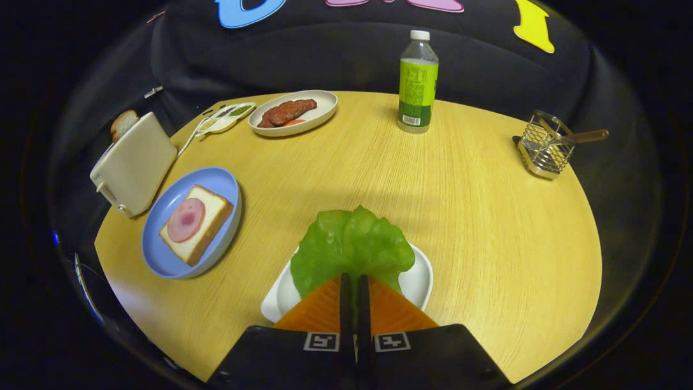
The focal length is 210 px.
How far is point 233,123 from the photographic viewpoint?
44.7 centimetres

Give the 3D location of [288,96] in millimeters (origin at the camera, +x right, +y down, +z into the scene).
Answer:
(-154, -291, 471)

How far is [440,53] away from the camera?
0.381 m

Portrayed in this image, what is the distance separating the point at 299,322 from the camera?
0.081m

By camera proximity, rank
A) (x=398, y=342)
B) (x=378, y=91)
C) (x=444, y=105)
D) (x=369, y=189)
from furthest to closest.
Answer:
(x=378, y=91)
(x=444, y=105)
(x=369, y=189)
(x=398, y=342)

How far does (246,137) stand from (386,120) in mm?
301

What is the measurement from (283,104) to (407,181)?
1.150 feet

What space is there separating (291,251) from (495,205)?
282 millimetres

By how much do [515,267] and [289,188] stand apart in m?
0.327

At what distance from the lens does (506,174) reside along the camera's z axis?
11.12 inches

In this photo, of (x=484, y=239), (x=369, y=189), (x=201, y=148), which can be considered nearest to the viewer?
(x=484, y=239)

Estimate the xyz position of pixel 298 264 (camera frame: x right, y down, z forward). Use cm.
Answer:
(-4.1, 6.6, 16.3)

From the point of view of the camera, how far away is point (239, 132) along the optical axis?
16.72 inches

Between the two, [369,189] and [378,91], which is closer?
[369,189]

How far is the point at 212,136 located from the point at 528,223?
686 mm

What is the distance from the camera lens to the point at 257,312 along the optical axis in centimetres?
17.2

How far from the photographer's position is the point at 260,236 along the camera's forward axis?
9.34 inches

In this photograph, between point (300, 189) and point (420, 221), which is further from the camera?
point (300, 189)

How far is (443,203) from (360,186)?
0.115m

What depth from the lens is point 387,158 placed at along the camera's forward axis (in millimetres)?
319

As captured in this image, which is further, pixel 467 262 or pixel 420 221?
pixel 420 221

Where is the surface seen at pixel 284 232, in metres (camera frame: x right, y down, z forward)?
(-0.075, 0.051, 0.241)

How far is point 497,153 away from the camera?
32.2cm
